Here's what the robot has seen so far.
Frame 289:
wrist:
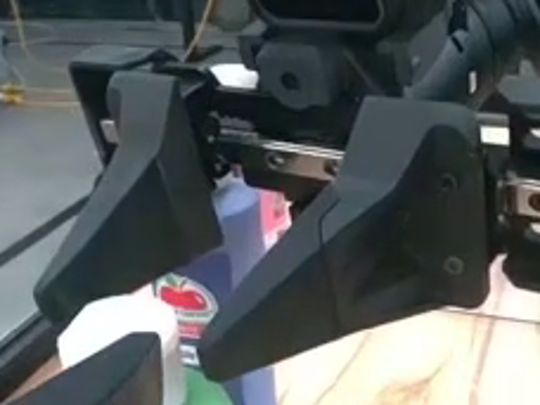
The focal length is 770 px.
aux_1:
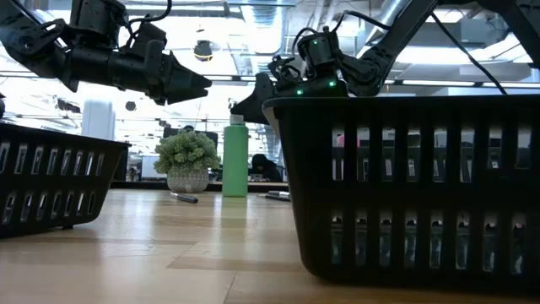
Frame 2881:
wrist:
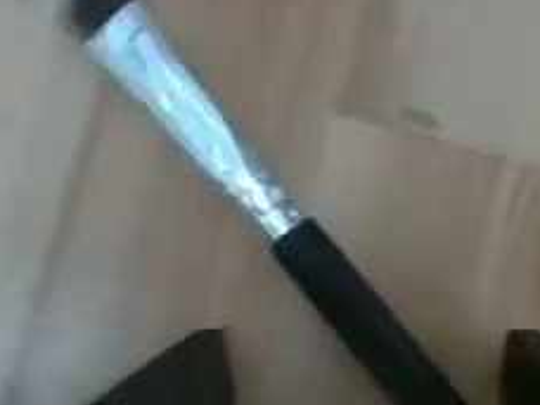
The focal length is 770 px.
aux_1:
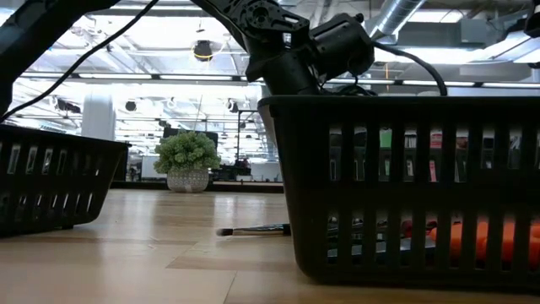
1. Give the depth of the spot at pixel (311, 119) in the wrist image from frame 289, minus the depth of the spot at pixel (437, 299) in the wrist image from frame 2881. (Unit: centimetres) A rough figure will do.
13 centimetres
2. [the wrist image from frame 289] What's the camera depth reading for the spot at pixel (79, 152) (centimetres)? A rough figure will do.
approximately 338 centimetres
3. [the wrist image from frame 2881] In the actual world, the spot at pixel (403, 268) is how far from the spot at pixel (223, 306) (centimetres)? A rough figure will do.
approximately 2 centimetres
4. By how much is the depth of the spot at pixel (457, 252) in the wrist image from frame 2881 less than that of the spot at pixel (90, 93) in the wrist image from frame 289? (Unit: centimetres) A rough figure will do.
17 centimetres
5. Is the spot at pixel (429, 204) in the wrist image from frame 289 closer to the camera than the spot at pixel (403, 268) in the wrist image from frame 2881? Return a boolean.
false
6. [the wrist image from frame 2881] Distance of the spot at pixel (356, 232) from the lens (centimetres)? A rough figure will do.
approximately 10 centimetres
